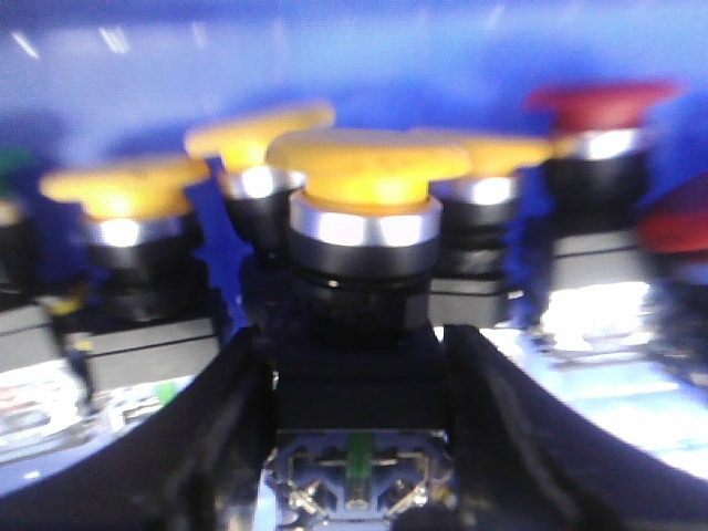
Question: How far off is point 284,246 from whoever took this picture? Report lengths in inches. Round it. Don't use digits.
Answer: Six inches.

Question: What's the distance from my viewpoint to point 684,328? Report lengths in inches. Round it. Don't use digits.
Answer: Six inches.

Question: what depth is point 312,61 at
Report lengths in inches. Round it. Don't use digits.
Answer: Six inches.

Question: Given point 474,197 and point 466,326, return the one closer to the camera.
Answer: Point 466,326.

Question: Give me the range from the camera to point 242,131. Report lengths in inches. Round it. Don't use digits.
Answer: Five inches.

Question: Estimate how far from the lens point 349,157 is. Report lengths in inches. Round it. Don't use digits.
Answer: Four inches.

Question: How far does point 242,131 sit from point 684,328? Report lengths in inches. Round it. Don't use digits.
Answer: Five inches.

